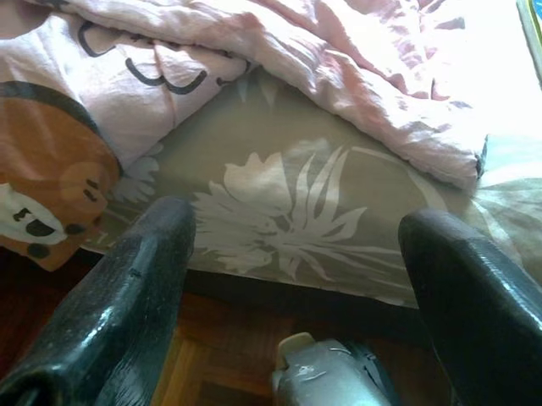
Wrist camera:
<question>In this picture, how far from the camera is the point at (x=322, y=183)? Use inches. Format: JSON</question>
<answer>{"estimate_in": 10.2}</answer>
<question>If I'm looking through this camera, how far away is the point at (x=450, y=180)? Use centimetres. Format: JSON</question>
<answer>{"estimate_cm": 24.5}</answer>
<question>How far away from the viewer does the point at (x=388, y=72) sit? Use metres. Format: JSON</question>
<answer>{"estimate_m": 0.251}</answer>
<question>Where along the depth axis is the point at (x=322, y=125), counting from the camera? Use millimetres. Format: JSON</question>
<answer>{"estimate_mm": 258}</answer>
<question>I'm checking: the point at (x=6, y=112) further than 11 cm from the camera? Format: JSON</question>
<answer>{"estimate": true}</answer>
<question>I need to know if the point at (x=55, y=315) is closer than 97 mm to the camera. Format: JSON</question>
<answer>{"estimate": true}</answer>
